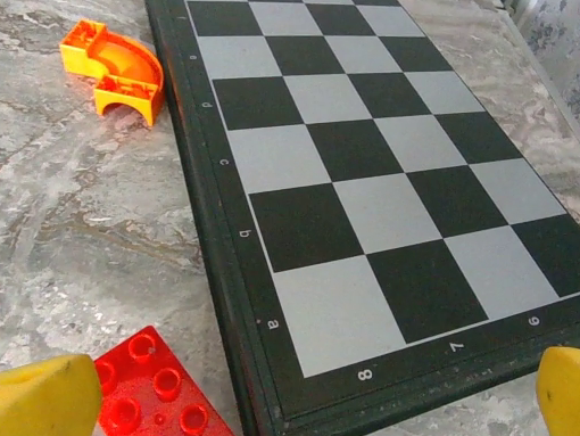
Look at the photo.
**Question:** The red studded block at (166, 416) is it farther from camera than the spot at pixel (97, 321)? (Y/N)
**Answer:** N

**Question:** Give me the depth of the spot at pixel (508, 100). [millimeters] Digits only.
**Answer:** 350

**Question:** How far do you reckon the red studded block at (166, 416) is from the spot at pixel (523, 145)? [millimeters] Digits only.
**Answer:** 295

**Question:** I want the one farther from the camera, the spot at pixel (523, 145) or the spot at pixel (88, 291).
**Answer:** spot at pixel (523, 145)

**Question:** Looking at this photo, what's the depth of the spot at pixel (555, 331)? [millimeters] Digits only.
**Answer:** 178

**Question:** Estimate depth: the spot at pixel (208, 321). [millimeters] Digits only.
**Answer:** 199

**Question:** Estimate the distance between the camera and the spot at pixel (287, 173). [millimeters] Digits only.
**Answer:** 203

